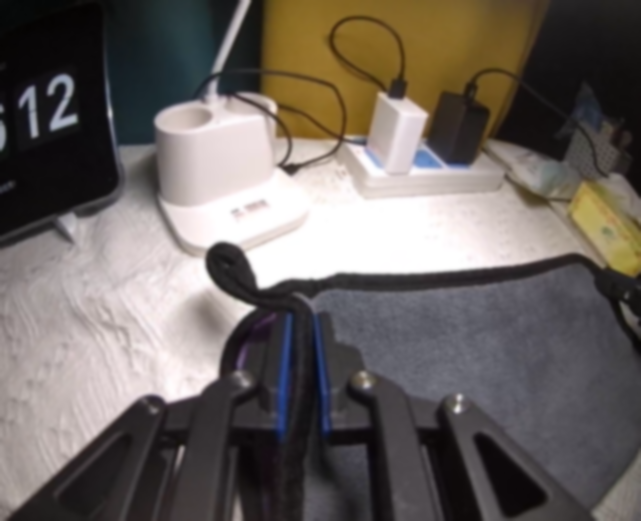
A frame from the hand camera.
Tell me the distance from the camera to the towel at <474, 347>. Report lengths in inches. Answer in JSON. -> {"answer_in": 5.3}
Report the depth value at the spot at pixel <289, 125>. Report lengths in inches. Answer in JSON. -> {"answer_in": 11.3}
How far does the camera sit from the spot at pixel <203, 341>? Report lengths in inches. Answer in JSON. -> {"answer_in": 5.8}
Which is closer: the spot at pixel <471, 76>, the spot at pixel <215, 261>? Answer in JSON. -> {"answer": "spot at pixel <215, 261>"}
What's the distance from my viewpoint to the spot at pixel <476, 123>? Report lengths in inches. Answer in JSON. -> {"answer_in": 9.7}
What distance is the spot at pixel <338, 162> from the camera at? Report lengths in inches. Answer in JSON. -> {"answer_in": 11.1}
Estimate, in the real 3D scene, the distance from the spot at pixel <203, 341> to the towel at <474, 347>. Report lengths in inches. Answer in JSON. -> {"answer_in": 5.6}
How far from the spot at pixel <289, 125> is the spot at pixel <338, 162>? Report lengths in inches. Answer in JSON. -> {"answer_in": 2.6}
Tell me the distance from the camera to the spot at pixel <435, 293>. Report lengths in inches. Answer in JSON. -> {"answer_in": 6.0}
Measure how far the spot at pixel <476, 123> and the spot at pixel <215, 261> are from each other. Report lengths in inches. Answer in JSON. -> {"answer_in": 10.5}
